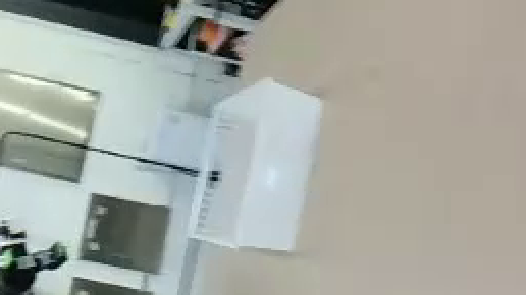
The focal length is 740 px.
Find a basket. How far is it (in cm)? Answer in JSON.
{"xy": [261, 167], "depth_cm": 85.8}
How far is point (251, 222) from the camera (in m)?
0.857
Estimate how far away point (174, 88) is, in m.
4.576
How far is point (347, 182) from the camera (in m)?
0.774
